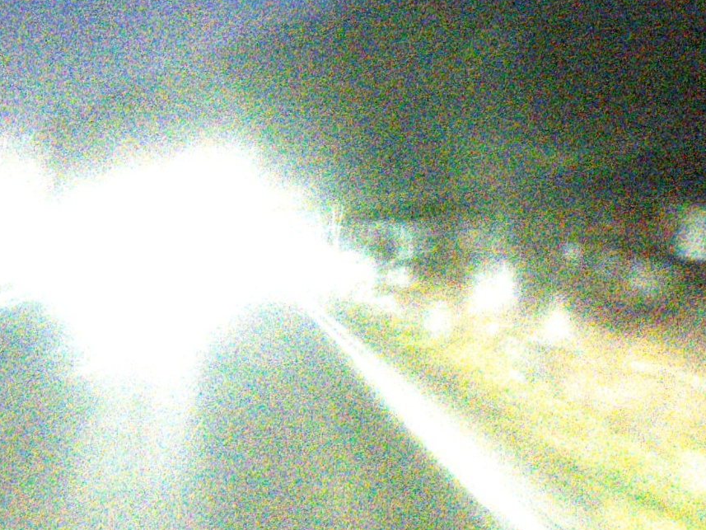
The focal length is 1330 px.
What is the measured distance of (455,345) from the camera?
17.0 meters

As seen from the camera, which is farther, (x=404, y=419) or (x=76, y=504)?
(x=404, y=419)

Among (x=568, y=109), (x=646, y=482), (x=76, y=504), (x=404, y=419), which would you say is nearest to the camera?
(x=76, y=504)

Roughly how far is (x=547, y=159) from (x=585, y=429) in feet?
67.3

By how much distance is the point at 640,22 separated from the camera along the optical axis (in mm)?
24671

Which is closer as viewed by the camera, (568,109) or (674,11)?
(674,11)

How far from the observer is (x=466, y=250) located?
59.6 feet

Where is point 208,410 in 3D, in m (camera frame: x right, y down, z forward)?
(-1.33, 1.28, 12.20)

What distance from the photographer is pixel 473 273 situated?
1674 cm

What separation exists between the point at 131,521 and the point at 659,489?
3.08m

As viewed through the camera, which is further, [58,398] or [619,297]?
[58,398]

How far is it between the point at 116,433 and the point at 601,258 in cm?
418

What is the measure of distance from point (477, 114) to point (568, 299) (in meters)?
31.9

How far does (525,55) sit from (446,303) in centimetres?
1644

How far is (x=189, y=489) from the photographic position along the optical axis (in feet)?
27.0

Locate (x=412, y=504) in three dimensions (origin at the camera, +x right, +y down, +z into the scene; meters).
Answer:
(0.35, 1.36, 8.05)

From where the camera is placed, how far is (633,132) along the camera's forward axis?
953 inches

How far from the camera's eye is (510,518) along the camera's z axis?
788 cm

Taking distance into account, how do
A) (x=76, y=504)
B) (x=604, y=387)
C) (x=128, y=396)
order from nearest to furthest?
1. (x=76, y=504)
2. (x=604, y=387)
3. (x=128, y=396)

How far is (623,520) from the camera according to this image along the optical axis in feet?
23.1

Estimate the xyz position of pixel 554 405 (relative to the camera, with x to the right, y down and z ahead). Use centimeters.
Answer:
(170, 114, 1140)

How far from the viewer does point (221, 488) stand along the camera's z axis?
823 cm

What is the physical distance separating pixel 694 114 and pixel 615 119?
488 centimetres
